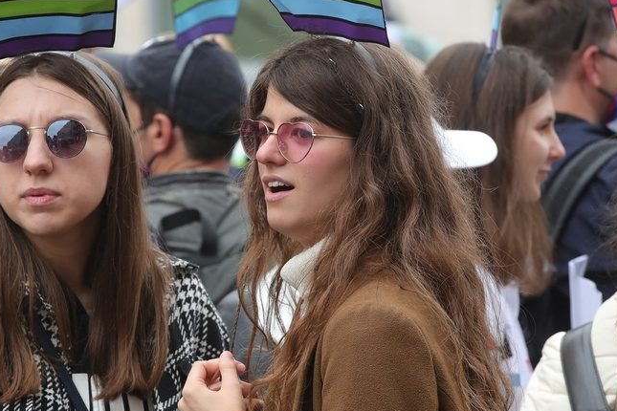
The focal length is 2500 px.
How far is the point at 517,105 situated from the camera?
7713mm

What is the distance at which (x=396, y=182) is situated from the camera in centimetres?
506

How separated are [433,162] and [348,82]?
269 millimetres

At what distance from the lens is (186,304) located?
246 inches

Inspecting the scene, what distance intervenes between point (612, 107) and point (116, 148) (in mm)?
3620

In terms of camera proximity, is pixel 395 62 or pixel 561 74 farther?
pixel 561 74

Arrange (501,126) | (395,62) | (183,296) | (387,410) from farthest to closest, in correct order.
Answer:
(501,126) > (183,296) > (395,62) > (387,410)

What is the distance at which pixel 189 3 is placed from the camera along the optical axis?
8.85m

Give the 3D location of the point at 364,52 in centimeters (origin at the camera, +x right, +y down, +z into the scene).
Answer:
(12, -32, 523)

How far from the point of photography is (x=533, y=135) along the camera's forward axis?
7718 mm

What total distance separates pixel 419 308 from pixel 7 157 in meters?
1.45

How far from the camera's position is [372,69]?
5.15 m

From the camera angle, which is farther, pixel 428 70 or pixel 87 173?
pixel 428 70

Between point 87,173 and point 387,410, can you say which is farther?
point 87,173

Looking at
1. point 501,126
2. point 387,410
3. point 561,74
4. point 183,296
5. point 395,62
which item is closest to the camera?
point 387,410

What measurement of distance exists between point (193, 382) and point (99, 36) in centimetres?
121

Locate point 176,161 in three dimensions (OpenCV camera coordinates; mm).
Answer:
(-465, -157, 8780)

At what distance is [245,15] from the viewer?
101ft

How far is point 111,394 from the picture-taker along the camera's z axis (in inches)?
223

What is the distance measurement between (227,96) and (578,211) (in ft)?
4.50

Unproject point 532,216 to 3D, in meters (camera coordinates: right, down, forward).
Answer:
(0.69, 0.03, 7.74)

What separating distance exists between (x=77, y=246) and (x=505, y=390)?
1.34m

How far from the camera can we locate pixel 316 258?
5.04 m
